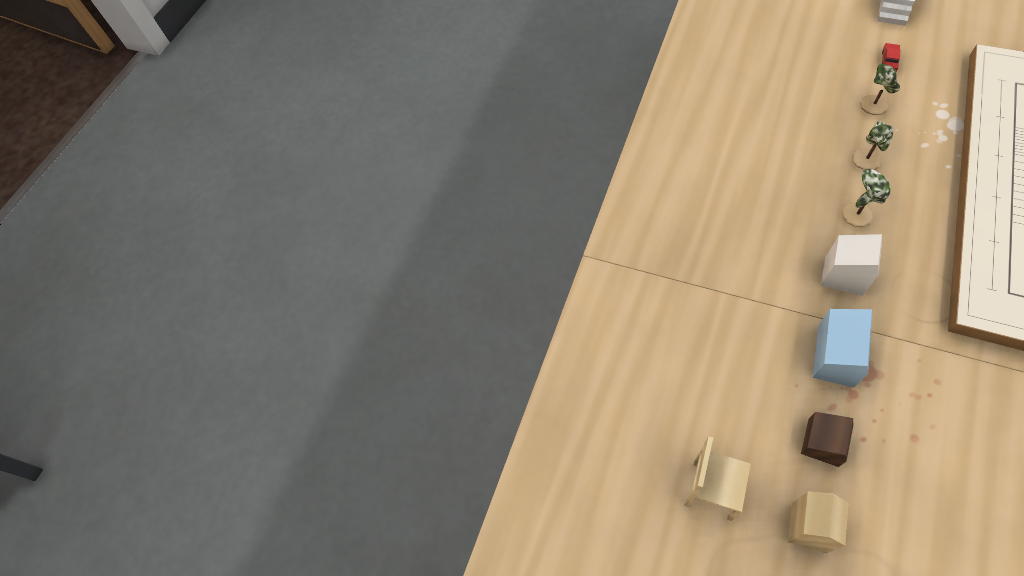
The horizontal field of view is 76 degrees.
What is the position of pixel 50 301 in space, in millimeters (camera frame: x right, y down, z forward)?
(-1301, 38, 1860)

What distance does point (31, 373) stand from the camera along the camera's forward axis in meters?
1.752

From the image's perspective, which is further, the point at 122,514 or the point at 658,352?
the point at 122,514

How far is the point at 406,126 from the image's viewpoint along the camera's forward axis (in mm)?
2059

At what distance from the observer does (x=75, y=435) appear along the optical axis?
1654mm

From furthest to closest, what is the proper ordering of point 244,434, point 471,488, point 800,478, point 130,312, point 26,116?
point 26,116, point 130,312, point 244,434, point 471,488, point 800,478

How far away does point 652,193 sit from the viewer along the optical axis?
80.3 cm

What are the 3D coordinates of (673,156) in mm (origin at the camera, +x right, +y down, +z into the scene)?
(202, -165, 827)

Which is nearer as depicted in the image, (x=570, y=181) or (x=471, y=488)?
(x=471, y=488)

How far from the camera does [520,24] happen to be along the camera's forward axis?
2.238m

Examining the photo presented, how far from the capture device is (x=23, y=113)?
2252 millimetres

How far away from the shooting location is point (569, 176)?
190.6 cm

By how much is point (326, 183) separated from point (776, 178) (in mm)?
1481

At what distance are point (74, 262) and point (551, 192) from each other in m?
1.401

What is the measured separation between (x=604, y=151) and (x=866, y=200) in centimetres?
126.2

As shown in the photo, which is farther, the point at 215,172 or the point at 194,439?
the point at 215,172

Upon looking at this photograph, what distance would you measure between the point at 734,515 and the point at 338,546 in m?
1.114

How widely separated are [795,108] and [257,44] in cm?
202.9

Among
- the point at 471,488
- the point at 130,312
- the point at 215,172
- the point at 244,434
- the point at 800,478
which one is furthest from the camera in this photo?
the point at 215,172

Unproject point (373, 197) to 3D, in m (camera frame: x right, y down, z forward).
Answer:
(-0.406, -0.265, 1.935)

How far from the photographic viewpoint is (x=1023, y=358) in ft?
2.175

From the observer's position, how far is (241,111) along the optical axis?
2.159 metres

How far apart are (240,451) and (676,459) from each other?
1271 millimetres
